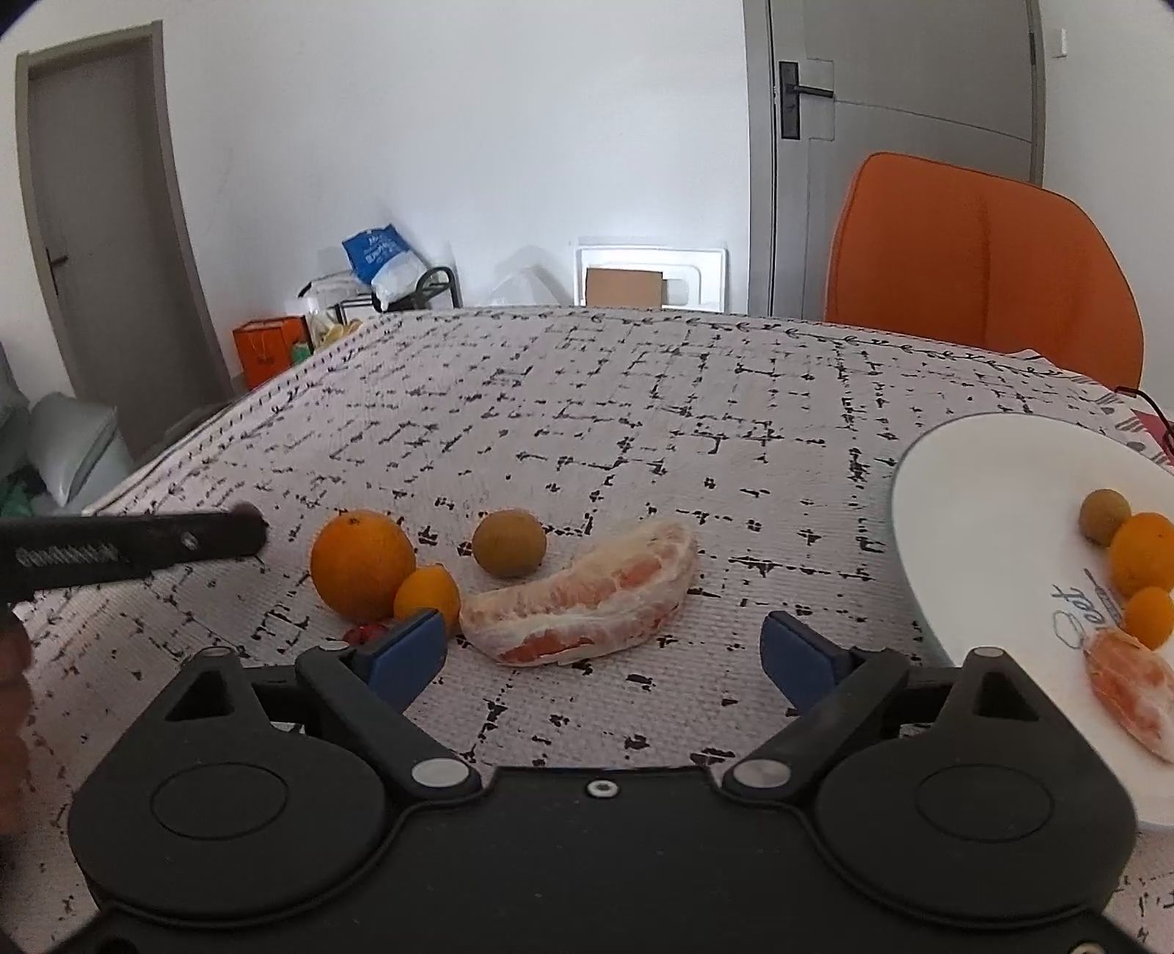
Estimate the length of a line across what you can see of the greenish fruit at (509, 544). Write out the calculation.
Real span ≈ 2.9 cm
Opposite edges: (472, 555), (545, 535)
Apparent span = √((545 − 472)² + (555 − 535)²) = 76 px
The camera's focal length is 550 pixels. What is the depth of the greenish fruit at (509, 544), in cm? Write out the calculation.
Distance = focal length × real span ÷ apparent span = 550 × 2.9 ÷ 76 = 21.0 cm
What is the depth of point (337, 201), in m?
1.734
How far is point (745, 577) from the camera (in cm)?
19.3
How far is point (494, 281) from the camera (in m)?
1.771
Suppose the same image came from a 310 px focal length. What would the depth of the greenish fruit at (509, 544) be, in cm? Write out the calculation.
Distance = focal length × real span ÷ apparent span = 310 × 2.9 ÷ 76 = 11.8 cm
